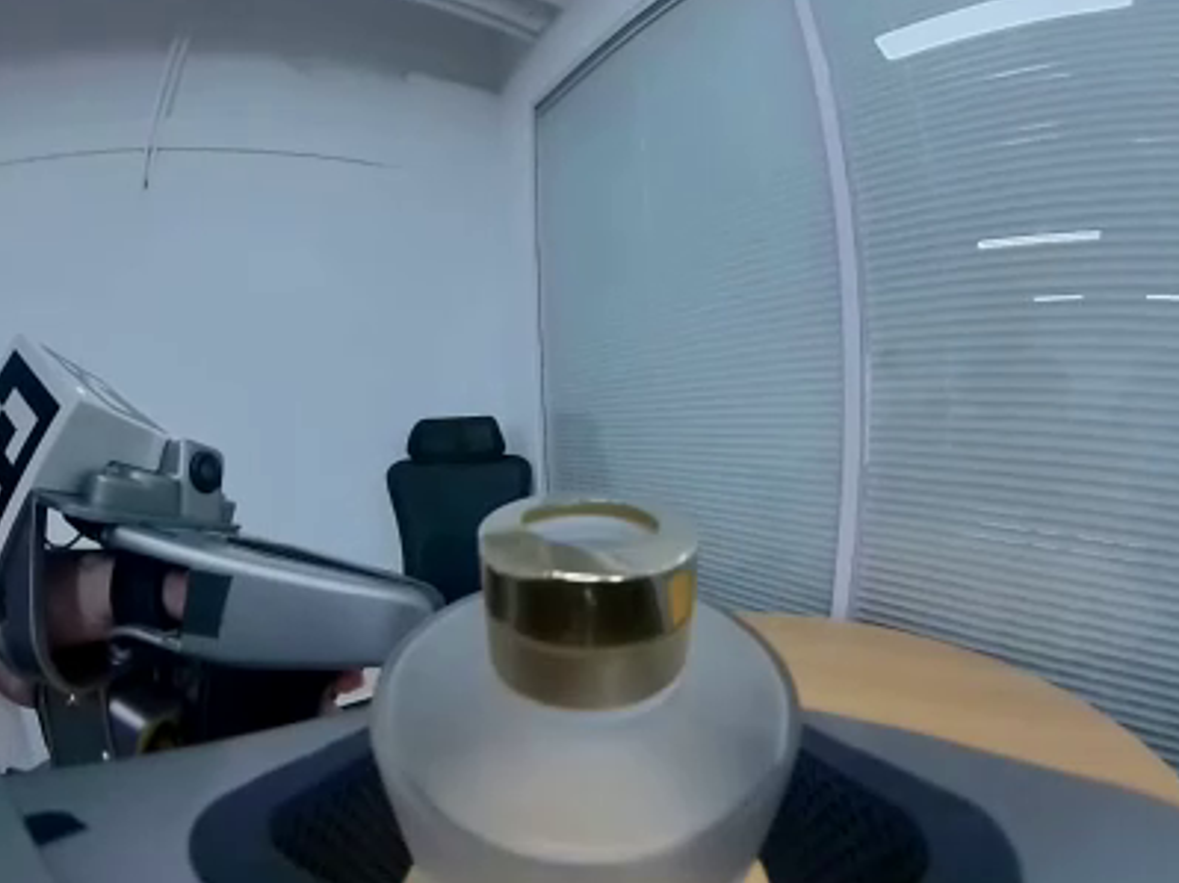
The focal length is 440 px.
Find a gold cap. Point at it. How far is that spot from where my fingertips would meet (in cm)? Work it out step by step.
Where the fingertips would meet: pixel (558, 689), depth ≈ 10.7 cm
Gold cap: pixel (589, 583), depth ≈ 5.5 cm
Ahead = object depth - fingertip depth = 5.5 - 10.7 = -5.2 cm
Right of the fingertips ≈ 0.7 cm
Down from the fingertips ≈ -4.0 cm
Distance = √(ahead² + right² + down²) = √((-5.2)² + 0.7² + (-4.0)²) = 6.6 cm
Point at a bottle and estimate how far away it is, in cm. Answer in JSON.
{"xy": [583, 736], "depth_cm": 5.8}
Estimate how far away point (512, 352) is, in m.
1.708
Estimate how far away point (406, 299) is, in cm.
152.8
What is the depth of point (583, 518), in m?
0.071
